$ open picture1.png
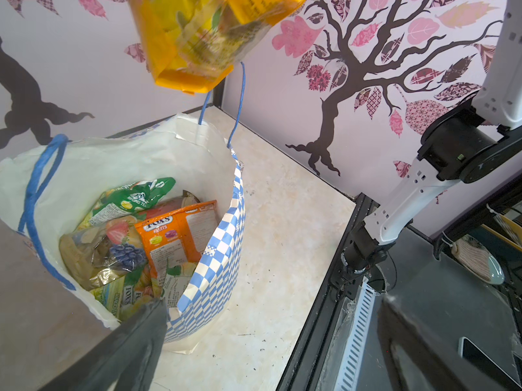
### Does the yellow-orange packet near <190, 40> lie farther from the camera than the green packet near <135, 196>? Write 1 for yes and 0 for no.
0

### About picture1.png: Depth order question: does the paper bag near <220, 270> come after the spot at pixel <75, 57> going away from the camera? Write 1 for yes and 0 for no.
0

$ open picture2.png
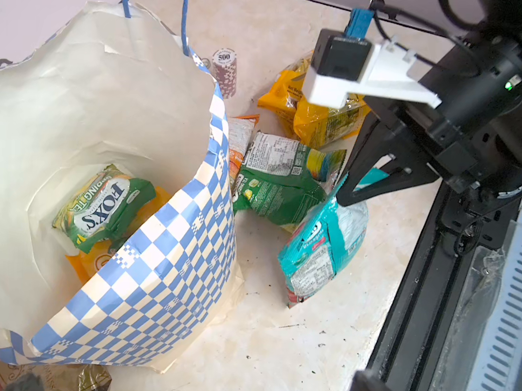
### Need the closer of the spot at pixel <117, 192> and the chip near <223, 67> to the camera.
the spot at pixel <117, 192>

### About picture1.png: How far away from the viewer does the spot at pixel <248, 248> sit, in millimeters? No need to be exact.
555 mm

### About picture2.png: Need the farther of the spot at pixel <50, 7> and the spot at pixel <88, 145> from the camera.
the spot at pixel <50, 7>

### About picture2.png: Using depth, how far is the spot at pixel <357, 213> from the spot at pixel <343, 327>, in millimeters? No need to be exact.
152 mm

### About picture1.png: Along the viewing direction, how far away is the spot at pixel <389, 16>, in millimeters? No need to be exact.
557 mm

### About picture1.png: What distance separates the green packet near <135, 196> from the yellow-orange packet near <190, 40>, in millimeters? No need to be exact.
306 mm

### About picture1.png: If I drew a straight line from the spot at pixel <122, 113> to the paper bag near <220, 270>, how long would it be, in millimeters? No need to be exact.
679 mm

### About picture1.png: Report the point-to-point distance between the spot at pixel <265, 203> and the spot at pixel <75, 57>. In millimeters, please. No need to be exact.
588 mm

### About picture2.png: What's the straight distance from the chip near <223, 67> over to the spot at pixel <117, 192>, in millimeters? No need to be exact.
265 mm

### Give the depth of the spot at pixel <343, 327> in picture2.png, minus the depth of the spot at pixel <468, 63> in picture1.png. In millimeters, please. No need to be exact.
-102 mm

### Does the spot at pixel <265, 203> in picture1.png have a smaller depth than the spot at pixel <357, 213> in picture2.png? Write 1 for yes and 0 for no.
0

